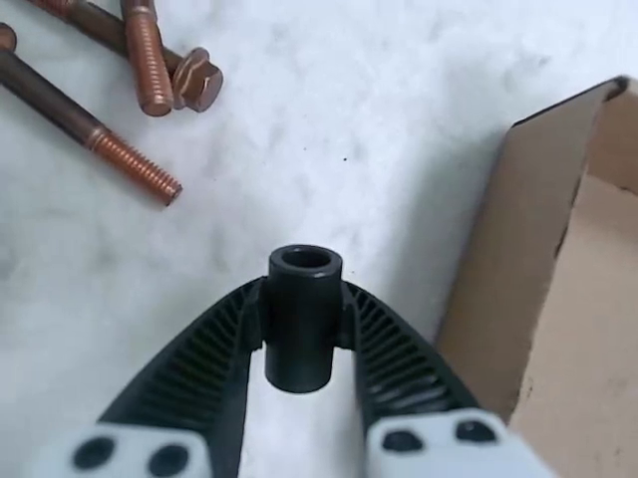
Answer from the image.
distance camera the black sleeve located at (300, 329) The camera is separated from the black sleeve located at (300, 329) by 12.1 centimeters.
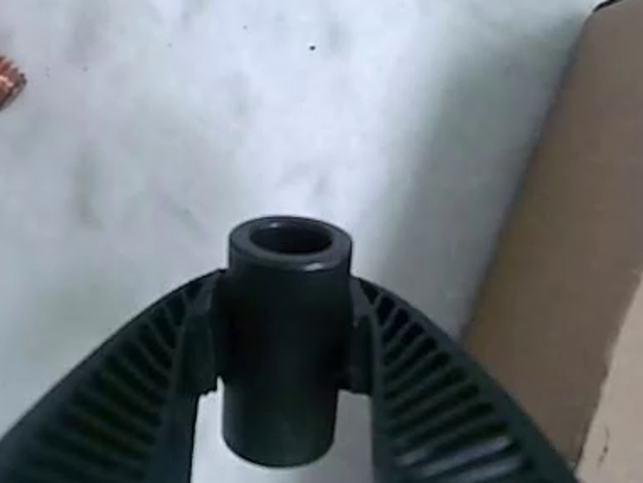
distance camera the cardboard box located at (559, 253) The camera is separated from the cardboard box located at (559, 253) by 15.9 centimeters.
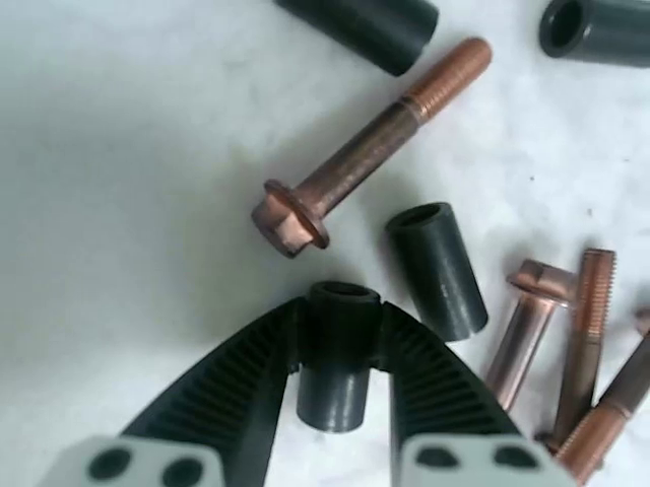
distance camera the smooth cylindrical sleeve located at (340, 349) The camera is separated from the smooth cylindrical sleeve located at (340, 349) by 11.7 centimeters.
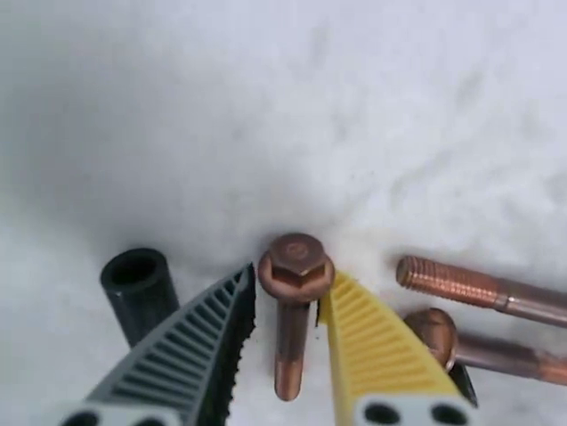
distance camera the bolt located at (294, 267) The camera is separated from the bolt located at (294, 267) by 10.2 centimeters.
